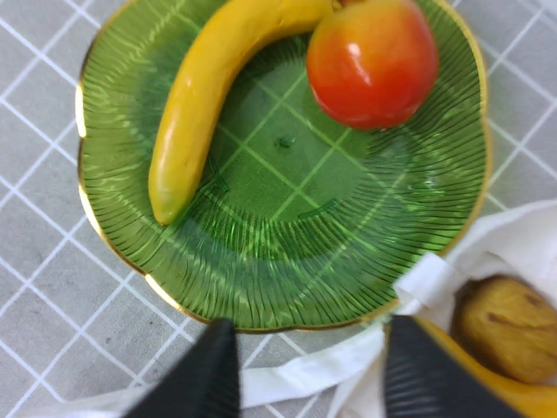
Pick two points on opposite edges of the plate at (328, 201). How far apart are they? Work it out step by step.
True span: about 24.5 cm
Edge pixels: (78, 166), (489, 166)
Span in pixels = 489 - 78 = 411 px
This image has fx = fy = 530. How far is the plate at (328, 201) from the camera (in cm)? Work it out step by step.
Distance from the camera = focal length * true span / span in pixels = 530 * 24.5 / 411 = 31.6 cm
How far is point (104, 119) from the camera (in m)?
0.326
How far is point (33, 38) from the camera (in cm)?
36.9
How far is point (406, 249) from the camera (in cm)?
32.5
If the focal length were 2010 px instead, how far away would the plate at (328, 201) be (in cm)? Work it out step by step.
Distance from the camera = focal length * true span / span in pixels = 2010 * 24.5 / 411 = 119.8 cm
